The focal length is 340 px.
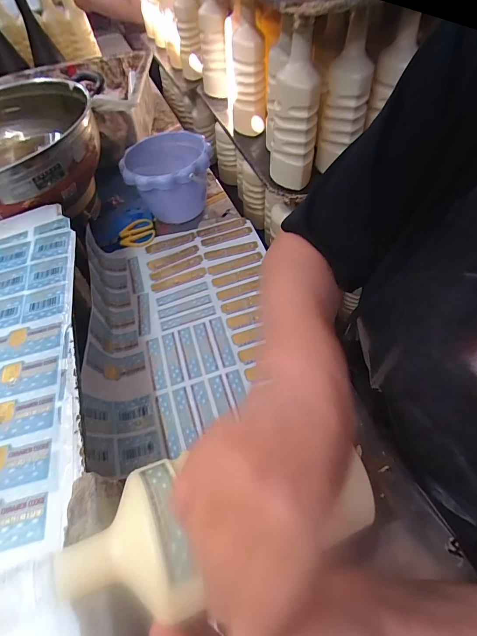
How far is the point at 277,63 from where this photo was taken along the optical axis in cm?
57.8

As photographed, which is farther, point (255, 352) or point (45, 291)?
point (255, 352)

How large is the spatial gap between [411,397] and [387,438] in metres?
0.103

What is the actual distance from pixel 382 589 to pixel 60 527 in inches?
9.04

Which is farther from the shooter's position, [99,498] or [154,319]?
[154,319]

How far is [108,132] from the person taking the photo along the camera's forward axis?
2.300 feet

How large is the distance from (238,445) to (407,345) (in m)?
0.168

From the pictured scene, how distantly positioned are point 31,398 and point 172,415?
160 mm

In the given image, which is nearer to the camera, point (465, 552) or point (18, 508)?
point (18, 508)

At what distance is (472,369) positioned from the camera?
231mm

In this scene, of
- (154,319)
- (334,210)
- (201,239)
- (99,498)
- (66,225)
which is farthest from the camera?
(201,239)

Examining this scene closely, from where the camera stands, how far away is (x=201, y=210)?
0.653 m

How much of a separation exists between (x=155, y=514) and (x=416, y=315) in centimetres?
22.8

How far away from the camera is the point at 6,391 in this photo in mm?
329

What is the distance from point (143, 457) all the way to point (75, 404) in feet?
0.407

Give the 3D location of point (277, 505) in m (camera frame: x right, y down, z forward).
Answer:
(0.017, 0.079, 0.145)

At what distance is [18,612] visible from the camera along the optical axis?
19.6 centimetres

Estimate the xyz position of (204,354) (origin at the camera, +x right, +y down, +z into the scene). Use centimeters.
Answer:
(-4.7, 5.0, 47.0)

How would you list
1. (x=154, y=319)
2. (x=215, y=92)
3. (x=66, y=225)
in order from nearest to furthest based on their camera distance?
(x=66, y=225) → (x=154, y=319) → (x=215, y=92)

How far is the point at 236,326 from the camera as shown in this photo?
49.3cm

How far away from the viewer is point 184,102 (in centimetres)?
135.0

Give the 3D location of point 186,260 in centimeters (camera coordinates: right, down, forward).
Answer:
(-9.0, -10.0, 59.0)

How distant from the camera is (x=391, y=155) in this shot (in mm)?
256
